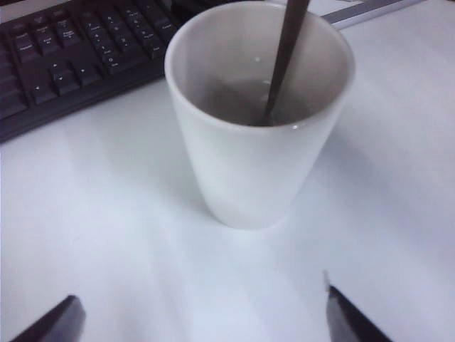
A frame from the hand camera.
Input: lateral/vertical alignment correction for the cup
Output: right: 1.7 centimetres, up: 1.2 centimetres
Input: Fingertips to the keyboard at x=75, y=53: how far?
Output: 26.5 centimetres
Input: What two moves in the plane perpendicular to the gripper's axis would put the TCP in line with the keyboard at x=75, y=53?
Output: left: 13.0 centimetres, up: 3.2 centimetres
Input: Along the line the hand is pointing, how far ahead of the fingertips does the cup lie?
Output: 5.9 centimetres
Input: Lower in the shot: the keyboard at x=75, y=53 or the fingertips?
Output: the fingertips
